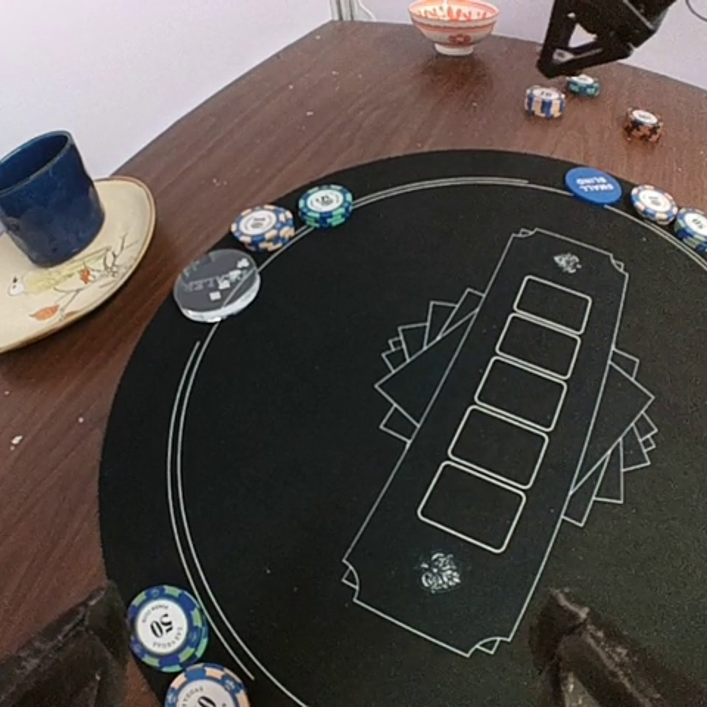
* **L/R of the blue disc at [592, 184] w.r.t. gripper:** right
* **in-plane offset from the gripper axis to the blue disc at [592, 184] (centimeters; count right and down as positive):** [21.1, -8.1]
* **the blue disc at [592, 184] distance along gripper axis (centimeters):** 31.3
